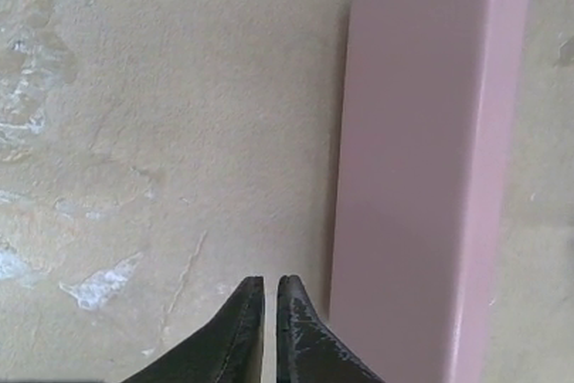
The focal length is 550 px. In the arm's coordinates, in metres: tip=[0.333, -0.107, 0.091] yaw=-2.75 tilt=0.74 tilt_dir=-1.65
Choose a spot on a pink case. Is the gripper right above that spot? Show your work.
Pink case: pixel (438, 13)
Where the gripper would land: (205, 223)
Offset right in the picture: about 0.057 m
Offset up in the picture: about 0.074 m
Picture right, in the arm's axes = (cos(yaw), sin(yaw)) = (cos(-2.75), sin(-2.75)) = (-0.924, -0.382)
Picture up, in the arm's axes = (-sin(yaw), cos(yaw)) = (0.382, -0.924)
Move = offset right * picture right + offset up * picture up = 0.057 * (-0.924, -0.382) + 0.074 * (0.382, -0.924) = (-0.024, -0.090) m
Goal = tip + move = (0.333, -0.107) + (-0.024, -0.090) = (0.309, -0.197) m
Distance to move = sqrt((-0.024)^2 + (-0.090)^2) = 0.093 m
Lined up (within 0.02 m)? 0.093 >= 0.02, so no
